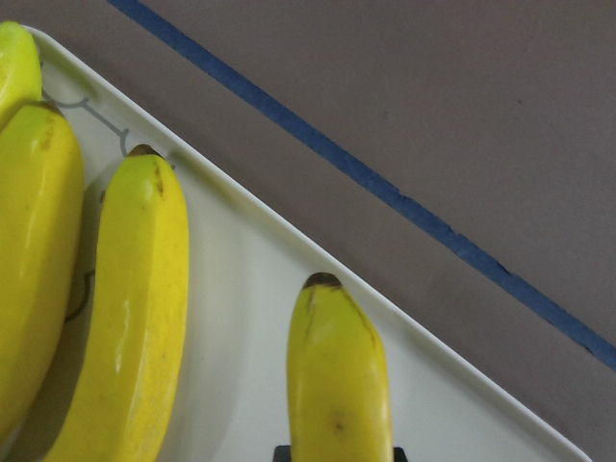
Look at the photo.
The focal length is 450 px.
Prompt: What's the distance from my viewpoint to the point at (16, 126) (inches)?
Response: 7.0

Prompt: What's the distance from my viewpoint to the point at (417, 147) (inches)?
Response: 8.6

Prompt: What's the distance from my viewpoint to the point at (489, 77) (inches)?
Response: 8.8

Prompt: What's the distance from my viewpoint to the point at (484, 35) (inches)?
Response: 8.9

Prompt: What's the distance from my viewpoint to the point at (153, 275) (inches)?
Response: 6.5

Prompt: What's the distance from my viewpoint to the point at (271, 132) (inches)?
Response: 8.5

